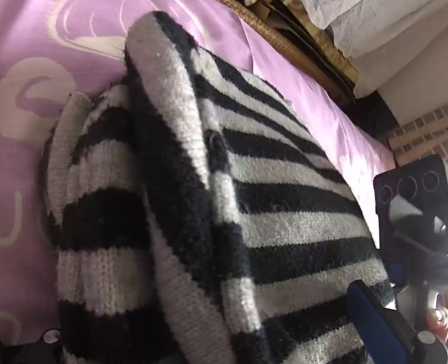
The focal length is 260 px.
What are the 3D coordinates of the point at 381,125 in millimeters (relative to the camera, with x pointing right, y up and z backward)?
(568, 224, -796)

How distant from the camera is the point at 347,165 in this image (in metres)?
0.385

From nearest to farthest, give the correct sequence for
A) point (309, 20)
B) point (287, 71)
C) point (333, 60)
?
point (287, 71), point (309, 20), point (333, 60)

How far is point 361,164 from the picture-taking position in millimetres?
440

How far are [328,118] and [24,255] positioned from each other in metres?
0.411

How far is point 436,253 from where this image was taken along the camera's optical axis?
77mm

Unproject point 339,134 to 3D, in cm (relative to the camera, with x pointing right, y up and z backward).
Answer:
(19.1, 8.4, -39.4)

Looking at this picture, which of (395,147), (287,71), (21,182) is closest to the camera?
(21,182)

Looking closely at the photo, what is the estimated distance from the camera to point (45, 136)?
0.095 metres

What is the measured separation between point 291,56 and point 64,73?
1.879 feet

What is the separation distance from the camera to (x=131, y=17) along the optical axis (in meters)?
0.173

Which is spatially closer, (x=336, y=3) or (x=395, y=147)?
(x=336, y=3)

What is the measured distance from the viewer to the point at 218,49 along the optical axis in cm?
23.9

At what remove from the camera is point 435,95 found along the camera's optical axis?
2.093 feet

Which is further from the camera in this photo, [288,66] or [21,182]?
[288,66]

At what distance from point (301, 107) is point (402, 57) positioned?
0.684 metres

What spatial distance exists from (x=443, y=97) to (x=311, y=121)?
0.738 meters

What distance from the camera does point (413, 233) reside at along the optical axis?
0.079 metres

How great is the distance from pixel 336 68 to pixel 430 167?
2.010ft

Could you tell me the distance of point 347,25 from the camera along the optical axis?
47.8cm

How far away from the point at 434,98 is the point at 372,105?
246 millimetres

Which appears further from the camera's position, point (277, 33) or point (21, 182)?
point (277, 33)

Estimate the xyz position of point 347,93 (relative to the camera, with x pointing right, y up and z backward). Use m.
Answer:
(0.410, 0.313, -0.763)
